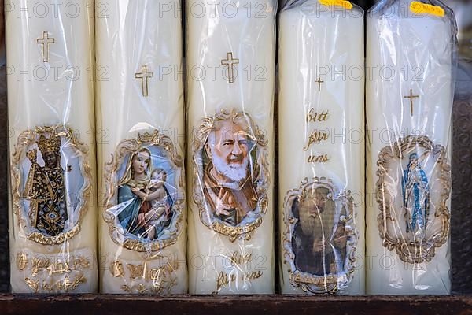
To pick up the ornate gold filigree frame at (258, 181), how wide is it across?
Answer:
~0.052 m
Camera distance of the ornate gold filigree frame at (258, 181)?
Answer:
~0.653 m
